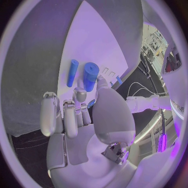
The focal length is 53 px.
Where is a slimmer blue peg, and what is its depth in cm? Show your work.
Position in the image: (71, 72)
Edges: (69, 87), (75, 60)
Apparent size = sqrt((75 - 69)^2 + (87 - 60)^2) = 28 px
Actual size ≈ 4.9 cm
Depth = focal length * actual size / apparent size = 53 * 4.9 / 28 = 9.3 cm
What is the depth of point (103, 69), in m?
0.157
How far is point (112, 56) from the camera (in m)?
0.134
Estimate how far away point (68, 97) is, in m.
0.166
